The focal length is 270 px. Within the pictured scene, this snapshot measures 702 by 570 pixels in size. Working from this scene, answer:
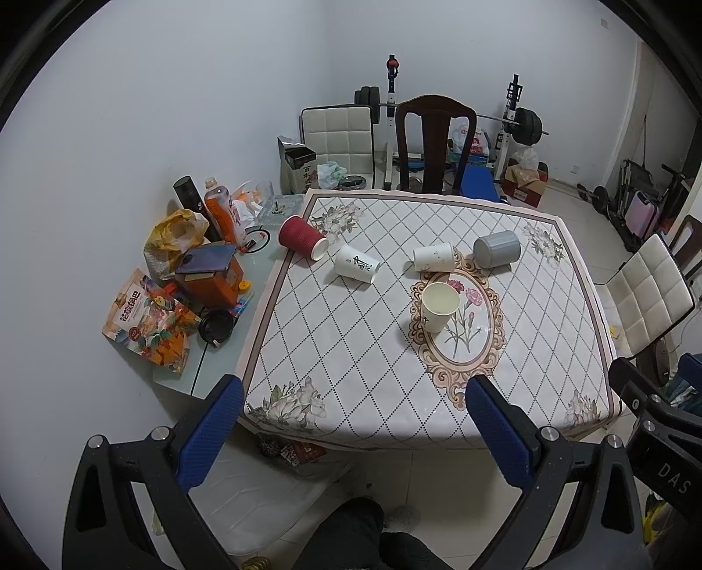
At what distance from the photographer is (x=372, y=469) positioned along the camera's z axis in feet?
3.020

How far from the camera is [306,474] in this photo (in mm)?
606

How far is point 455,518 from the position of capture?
30.13 inches

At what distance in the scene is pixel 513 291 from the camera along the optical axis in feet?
1.848

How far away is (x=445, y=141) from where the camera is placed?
3.735ft

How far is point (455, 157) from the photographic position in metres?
1.840

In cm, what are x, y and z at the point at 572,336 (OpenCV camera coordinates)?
(52.2, 9.3, 47.7)

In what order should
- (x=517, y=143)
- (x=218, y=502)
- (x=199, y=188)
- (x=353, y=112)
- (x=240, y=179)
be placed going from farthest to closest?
(x=517, y=143) → (x=353, y=112) → (x=240, y=179) → (x=199, y=188) → (x=218, y=502)

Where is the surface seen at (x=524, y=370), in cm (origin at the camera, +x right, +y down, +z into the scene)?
(34.9, 14.8, 45.3)

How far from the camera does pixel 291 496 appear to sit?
0.504 metres

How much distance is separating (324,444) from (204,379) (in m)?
0.288

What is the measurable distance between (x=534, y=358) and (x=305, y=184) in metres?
1.165

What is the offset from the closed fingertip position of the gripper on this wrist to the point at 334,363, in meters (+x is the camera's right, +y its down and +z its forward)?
(-0.034, 0.091, 0.371)

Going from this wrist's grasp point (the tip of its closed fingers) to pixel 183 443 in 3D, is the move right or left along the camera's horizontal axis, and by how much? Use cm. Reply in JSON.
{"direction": "left", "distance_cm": 5.3}

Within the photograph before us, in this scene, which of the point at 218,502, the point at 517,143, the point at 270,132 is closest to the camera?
the point at 218,502

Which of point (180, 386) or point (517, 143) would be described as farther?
point (517, 143)

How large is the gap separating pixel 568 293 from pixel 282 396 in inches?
28.89

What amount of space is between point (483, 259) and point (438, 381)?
0.312m

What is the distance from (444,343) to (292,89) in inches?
54.65

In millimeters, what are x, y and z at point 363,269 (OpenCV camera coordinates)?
(24, -59, 567)

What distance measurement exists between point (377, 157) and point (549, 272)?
84.95 inches

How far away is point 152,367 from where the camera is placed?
0.521 m

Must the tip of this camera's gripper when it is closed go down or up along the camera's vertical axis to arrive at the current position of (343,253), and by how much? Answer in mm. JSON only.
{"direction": "up", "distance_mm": 130}

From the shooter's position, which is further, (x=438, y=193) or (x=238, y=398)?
(x=438, y=193)

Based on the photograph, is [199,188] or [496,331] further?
[199,188]

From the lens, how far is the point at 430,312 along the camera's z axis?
1.510 feet

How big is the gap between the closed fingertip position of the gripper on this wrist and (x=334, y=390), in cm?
36.7
